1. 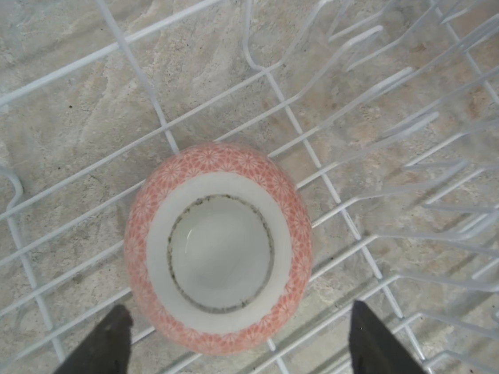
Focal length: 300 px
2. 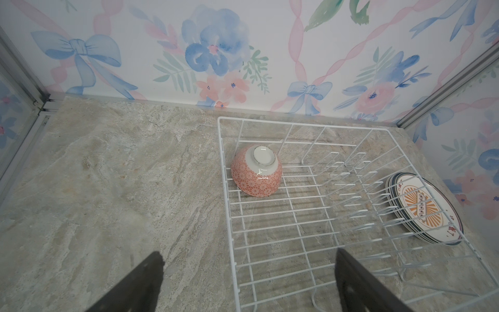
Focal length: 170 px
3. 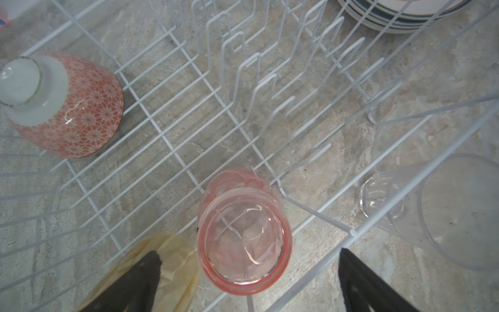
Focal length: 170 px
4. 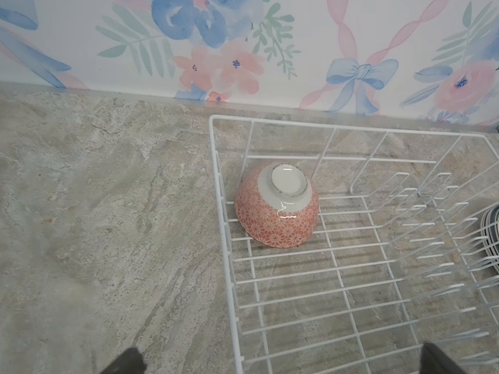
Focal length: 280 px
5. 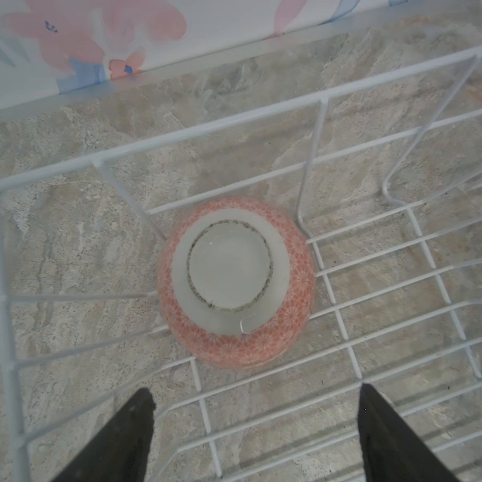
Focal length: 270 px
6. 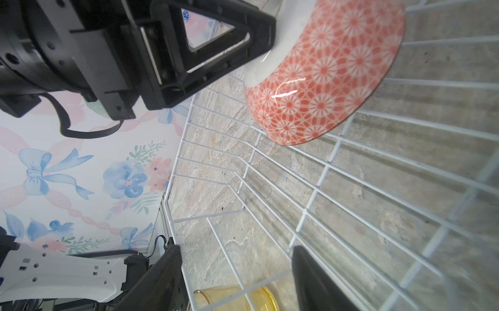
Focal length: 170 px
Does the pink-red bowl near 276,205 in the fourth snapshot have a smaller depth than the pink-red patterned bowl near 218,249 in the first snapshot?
no
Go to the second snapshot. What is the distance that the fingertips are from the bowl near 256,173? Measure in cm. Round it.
25
